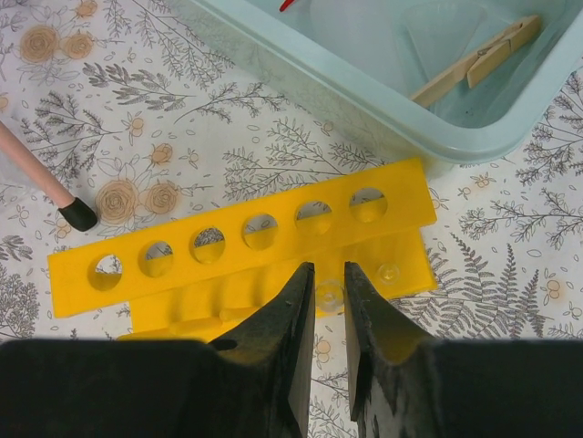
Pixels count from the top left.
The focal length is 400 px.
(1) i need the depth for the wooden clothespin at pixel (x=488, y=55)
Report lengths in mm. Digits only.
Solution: 281
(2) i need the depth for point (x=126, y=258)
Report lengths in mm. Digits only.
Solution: 240
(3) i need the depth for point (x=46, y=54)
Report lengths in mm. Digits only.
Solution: 394
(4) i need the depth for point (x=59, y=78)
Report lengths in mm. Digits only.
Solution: 386
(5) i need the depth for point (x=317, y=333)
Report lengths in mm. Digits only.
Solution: 298
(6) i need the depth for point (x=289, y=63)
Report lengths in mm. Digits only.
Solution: 192
